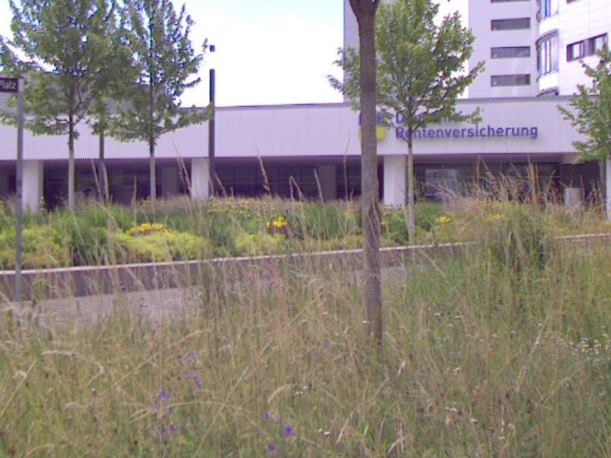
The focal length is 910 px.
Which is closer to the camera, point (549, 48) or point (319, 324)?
point (319, 324)

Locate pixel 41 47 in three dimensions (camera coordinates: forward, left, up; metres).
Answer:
(18.62, 5.55, 3.67)

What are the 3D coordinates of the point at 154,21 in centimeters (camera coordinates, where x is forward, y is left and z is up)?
(2270, 385, 504)

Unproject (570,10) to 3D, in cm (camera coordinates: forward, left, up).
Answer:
(5370, -1498, 1207)

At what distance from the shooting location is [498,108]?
4236cm

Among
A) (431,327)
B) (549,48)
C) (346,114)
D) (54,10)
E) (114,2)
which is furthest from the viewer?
(549,48)

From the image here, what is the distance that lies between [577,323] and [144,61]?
17.3 meters

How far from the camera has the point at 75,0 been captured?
1994 cm

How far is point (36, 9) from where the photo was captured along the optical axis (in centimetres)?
1896

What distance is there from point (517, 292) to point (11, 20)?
14703 mm

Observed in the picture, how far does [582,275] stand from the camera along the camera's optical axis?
851cm

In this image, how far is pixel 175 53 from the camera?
924 inches

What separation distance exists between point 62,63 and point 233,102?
2527 cm

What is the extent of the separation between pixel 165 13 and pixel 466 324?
17832mm

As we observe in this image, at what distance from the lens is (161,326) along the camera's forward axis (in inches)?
336

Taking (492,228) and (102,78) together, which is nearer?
(492,228)

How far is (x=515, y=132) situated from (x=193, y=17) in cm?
2296

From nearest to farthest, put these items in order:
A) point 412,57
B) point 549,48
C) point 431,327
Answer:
point 431,327 → point 412,57 → point 549,48

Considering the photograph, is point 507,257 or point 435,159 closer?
point 507,257

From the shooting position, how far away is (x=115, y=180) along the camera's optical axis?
204 ft

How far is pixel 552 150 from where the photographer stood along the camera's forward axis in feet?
144

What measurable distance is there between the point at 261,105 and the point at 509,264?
122 feet

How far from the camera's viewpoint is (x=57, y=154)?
4698 centimetres
